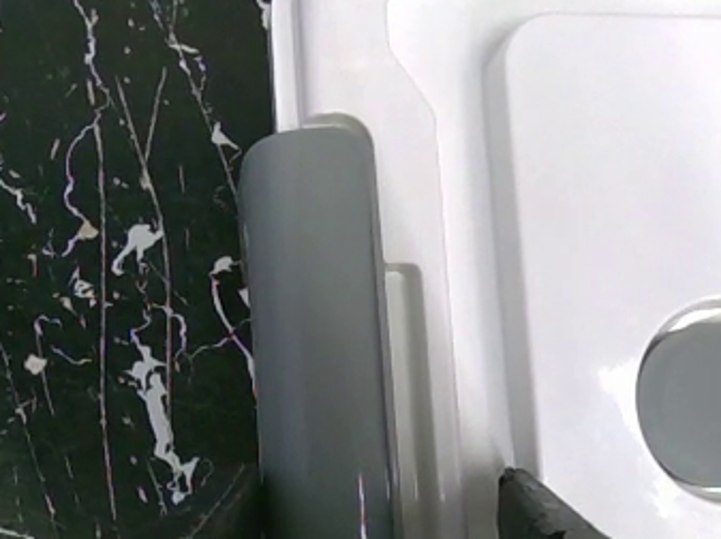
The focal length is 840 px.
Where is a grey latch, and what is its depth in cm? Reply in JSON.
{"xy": [311, 240], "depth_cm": 13.3}
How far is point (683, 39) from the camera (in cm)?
17.4
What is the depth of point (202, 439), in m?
0.287
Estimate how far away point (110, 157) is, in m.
0.293
